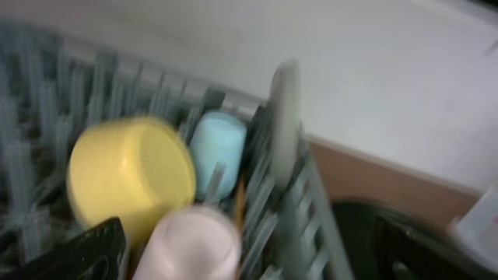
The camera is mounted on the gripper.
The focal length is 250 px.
the yellow bowl near (132, 173) measured width - 11.0 cm
